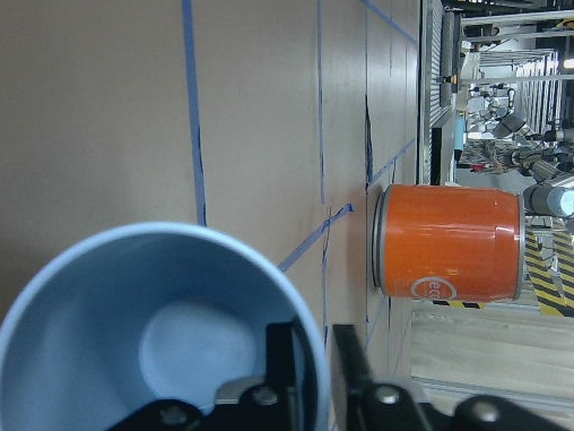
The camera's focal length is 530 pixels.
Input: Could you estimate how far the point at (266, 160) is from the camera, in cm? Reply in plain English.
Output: The camera sees the point at (266, 160) at a depth of 36.6cm.
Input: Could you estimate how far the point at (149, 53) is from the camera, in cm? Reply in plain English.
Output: The camera sees the point at (149, 53) at a depth of 23.1cm.
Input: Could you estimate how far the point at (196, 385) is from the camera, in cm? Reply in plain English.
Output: The camera sees the point at (196, 385) at a depth of 20.2cm.
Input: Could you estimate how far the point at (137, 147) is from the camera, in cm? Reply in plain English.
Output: The camera sees the point at (137, 147) at a depth of 22.4cm.
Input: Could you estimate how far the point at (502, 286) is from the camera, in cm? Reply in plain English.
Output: The camera sees the point at (502, 286) at a depth of 75.0cm.
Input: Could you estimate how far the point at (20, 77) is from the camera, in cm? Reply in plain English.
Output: The camera sees the point at (20, 77) at a depth of 16.5cm.
